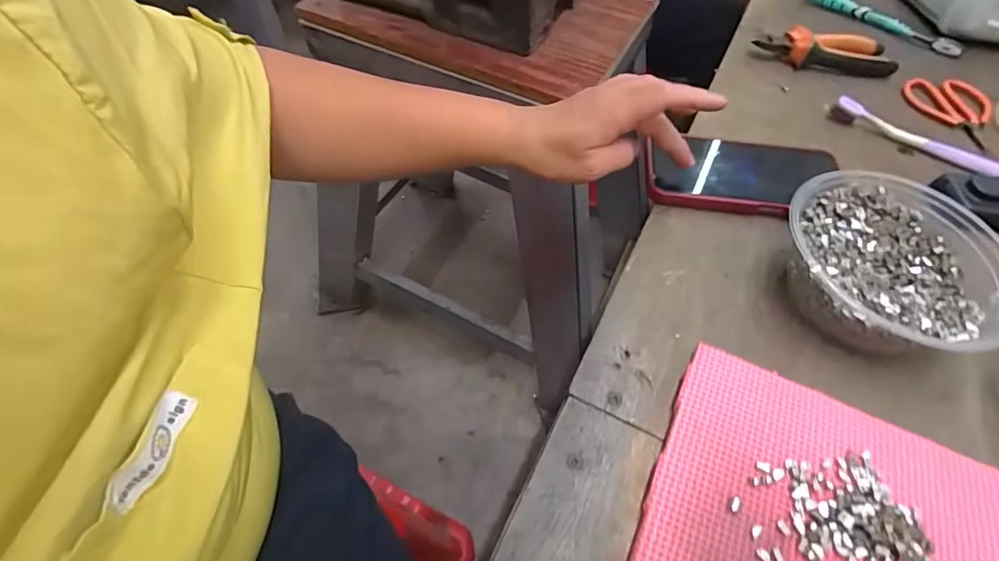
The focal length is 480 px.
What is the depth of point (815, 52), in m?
0.524
